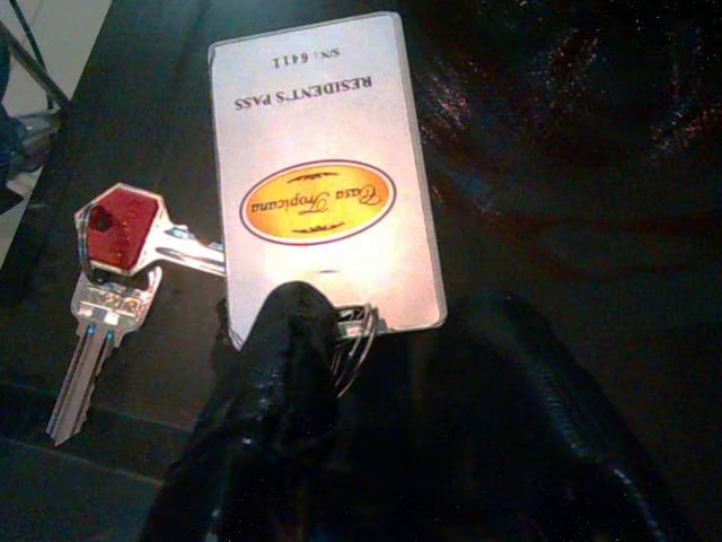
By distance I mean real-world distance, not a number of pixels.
Query: From the spot at (221,395), how far is the spot at (331,391)?
Result: 0.023 m
Query: is the spot at (331,391) nearer to camera compared to the spot at (204,431)
True or false?
Result: false
Query: i need the depth for the spot at (221,395)
Result: 0.065 m
Query: Can you tell how far the spot at (98,359) is from the camera?
Result: 0.118 m
Query: How far back from the lens is the spot at (357,168)?
Result: 0.120 m
